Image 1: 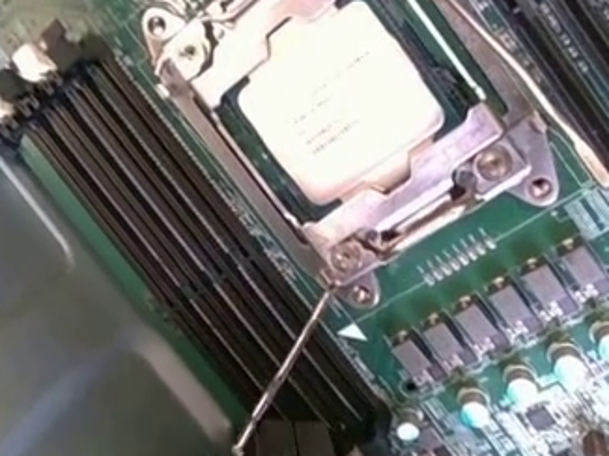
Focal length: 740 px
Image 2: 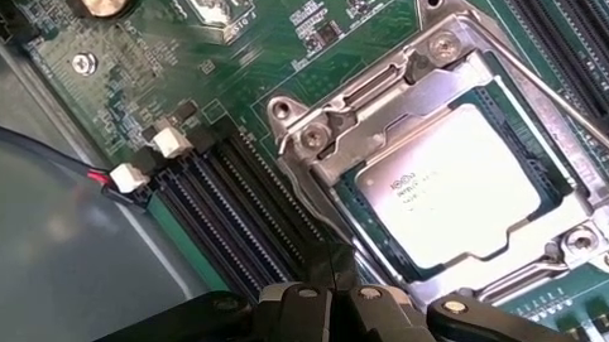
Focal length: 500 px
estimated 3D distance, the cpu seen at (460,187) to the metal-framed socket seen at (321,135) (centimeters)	4.4
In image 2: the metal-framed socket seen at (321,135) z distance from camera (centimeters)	15.3
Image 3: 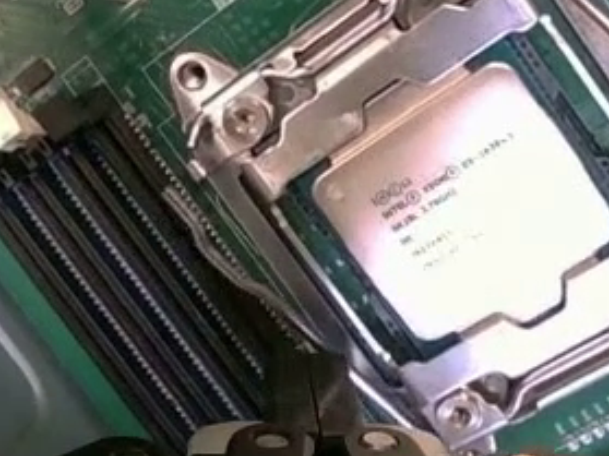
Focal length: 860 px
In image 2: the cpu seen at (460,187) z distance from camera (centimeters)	14.6
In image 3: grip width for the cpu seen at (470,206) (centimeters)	4.3
